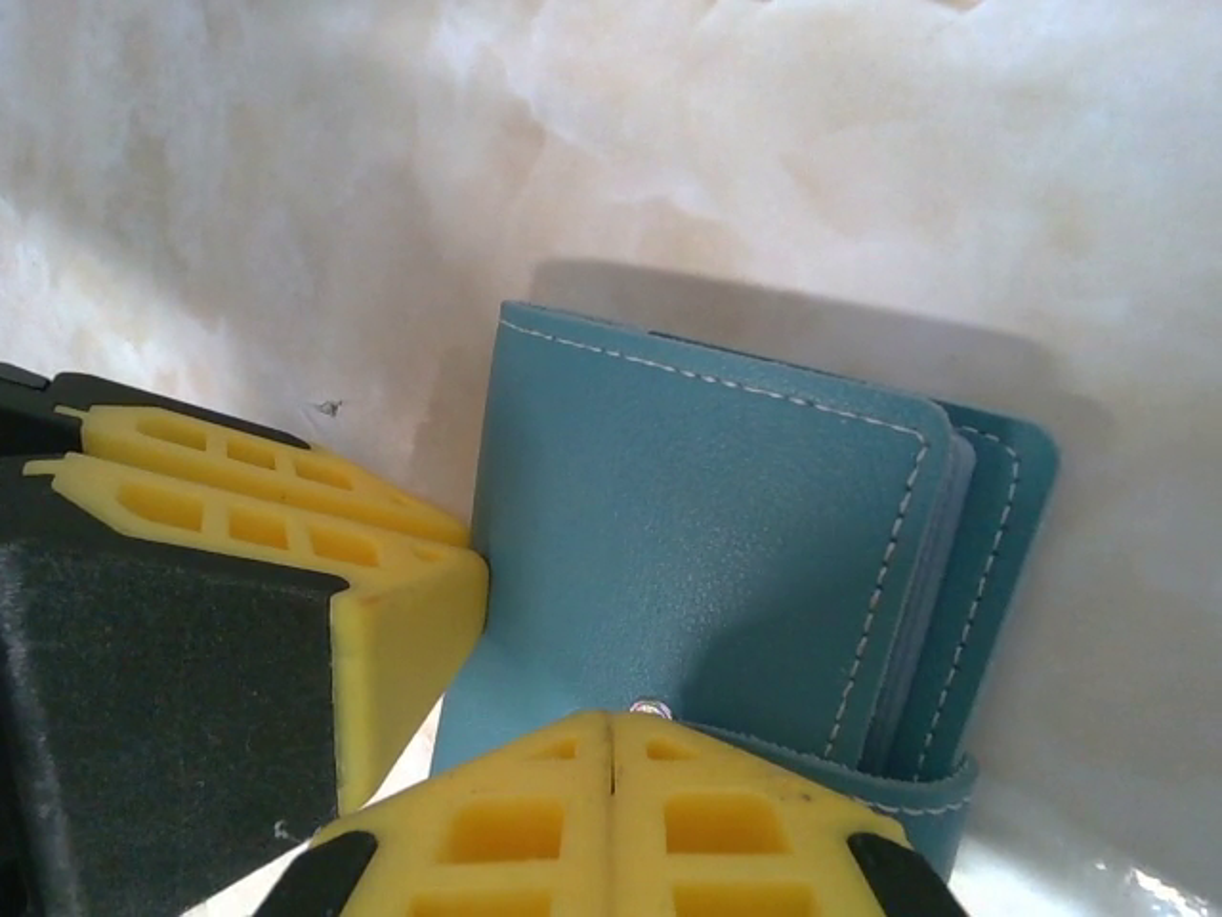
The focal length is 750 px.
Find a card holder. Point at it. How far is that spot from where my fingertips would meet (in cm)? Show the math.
Where the fingertips would meet: at (616, 750), depth ≈ 9.3 cm
Card holder: at (739, 539), depth ≈ 9.5 cm
Ahead = object depth - fingertip depth = 9.5 - 9.3 = 0.2 cm
Right of the fingertips ≈ 1.6 cm
Down from the fingertips ≈ -2.6 cm
Straight-line distance = sqrt(ahead^2 + right^2 + down^2) = sqrt(0.2^2 + 1.6^2 + (-2.6)^2) = 3.1 cm
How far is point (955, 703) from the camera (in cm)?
8.9
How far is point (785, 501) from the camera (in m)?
0.09
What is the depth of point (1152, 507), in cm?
8.4
